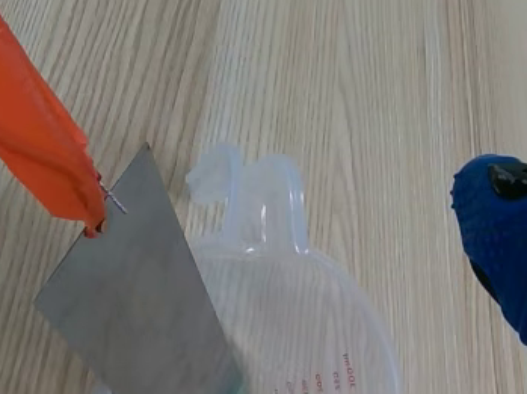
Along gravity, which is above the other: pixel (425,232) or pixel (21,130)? pixel (21,130)
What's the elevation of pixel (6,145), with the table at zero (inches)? around 5.9 inches
